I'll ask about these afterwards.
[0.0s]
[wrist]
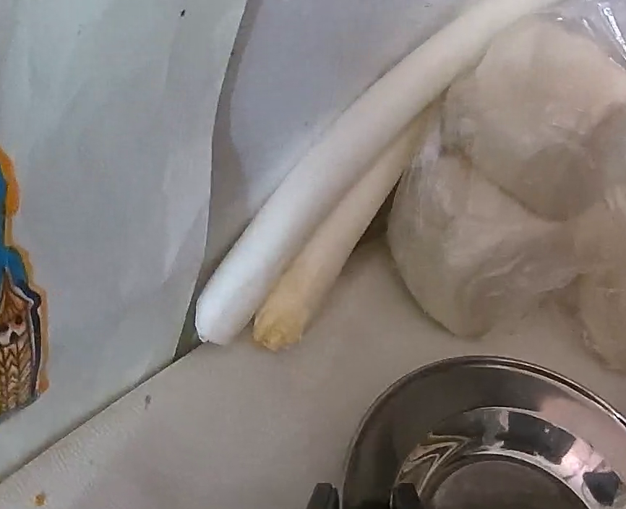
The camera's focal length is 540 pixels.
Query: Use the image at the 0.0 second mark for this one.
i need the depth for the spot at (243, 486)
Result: Somewhere near 16.5 cm.
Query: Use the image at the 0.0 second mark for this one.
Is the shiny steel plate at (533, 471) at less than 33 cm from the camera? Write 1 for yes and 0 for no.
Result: 1
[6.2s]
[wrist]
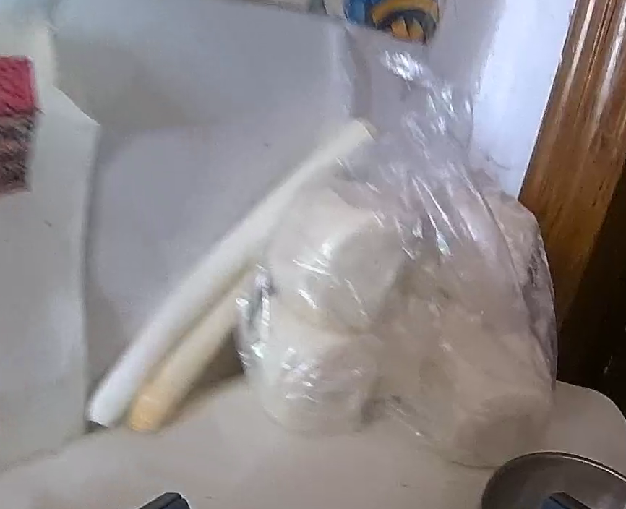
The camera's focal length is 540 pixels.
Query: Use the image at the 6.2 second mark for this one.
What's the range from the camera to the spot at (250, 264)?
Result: 31.9 cm or so.
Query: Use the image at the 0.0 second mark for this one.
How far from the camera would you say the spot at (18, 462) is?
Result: Maybe 14.6 cm.
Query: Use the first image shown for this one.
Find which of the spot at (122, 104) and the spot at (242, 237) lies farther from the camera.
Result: The spot at (242, 237) is further.
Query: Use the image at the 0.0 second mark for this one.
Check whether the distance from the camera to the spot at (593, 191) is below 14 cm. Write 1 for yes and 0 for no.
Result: 0
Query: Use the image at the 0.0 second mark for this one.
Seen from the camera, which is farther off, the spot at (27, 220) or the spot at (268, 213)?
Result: The spot at (268, 213) lies farther out.
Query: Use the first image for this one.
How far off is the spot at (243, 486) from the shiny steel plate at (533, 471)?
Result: I get 11.2 cm.
